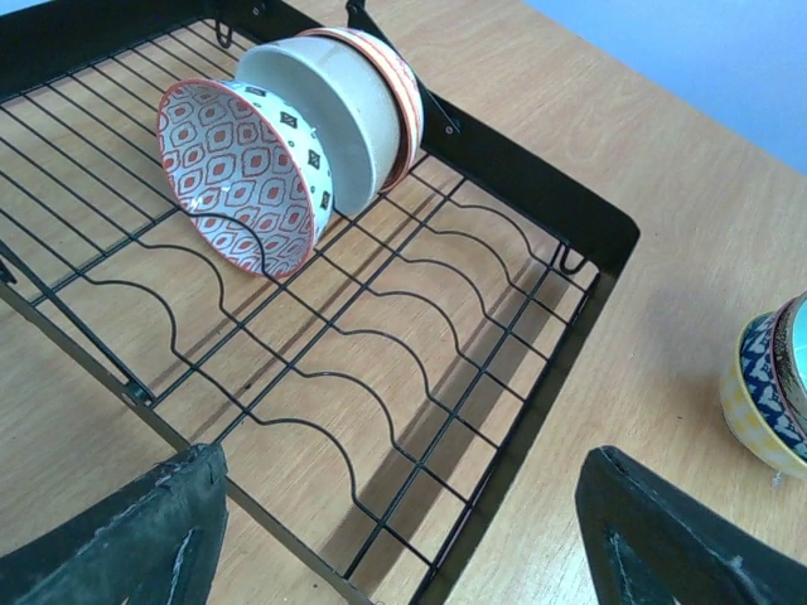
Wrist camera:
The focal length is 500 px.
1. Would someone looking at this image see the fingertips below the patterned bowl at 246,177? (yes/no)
yes
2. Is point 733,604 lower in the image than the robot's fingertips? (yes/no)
yes
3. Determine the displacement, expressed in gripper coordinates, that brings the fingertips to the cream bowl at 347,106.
left 3.3 cm, up 4.9 cm, forward 21.7 cm
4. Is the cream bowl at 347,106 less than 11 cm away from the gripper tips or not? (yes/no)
no
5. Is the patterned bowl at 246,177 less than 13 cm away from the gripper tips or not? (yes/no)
no
